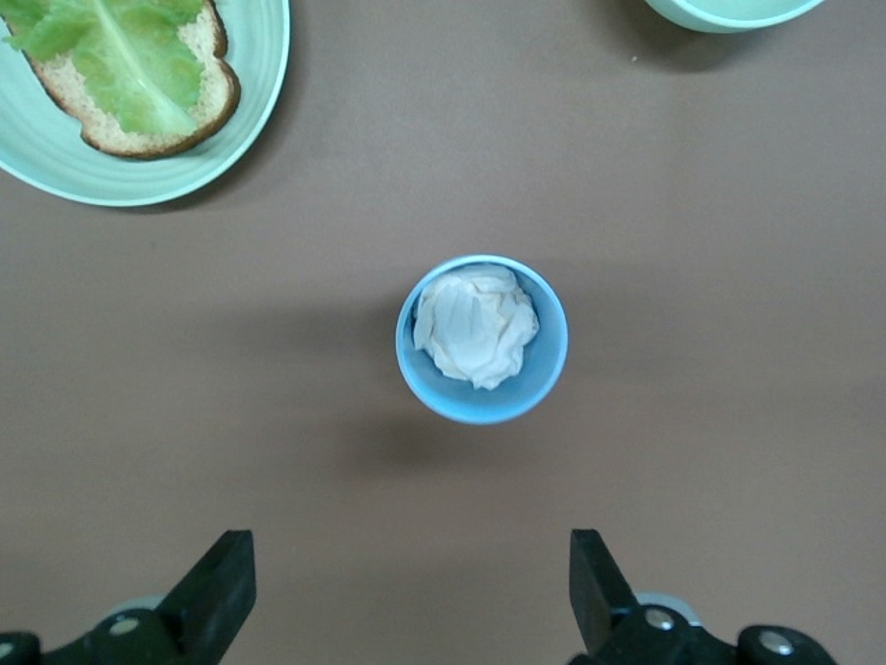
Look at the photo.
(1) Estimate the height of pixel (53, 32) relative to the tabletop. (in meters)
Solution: Roughly 0.03 m
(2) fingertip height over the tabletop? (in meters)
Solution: Roughly 0.19 m
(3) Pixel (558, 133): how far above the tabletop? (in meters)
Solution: Roughly 0.00 m
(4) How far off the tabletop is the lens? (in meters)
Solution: Roughly 0.34 m
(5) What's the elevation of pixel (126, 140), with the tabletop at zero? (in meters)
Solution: Roughly 0.02 m
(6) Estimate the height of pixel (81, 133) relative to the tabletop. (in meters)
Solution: Roughly 0.02 m
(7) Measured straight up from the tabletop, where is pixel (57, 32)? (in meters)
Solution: Roughly 0.03 m
